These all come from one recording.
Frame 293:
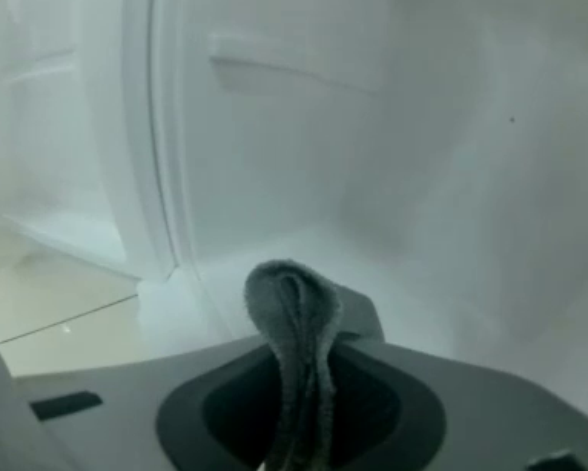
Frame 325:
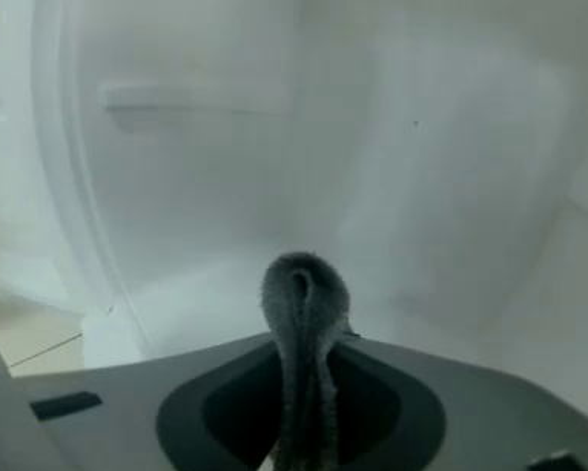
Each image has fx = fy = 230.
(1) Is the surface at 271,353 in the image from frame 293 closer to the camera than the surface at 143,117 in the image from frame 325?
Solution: yes
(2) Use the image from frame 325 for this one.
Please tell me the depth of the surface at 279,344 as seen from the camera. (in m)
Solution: 0.089
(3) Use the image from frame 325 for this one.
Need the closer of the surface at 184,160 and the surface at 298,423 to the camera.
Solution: surface at 298,423
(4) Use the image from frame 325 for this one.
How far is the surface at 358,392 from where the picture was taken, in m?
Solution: 0.073
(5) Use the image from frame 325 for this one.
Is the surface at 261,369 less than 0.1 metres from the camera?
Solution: yes
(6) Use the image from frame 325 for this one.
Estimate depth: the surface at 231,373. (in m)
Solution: 0.070
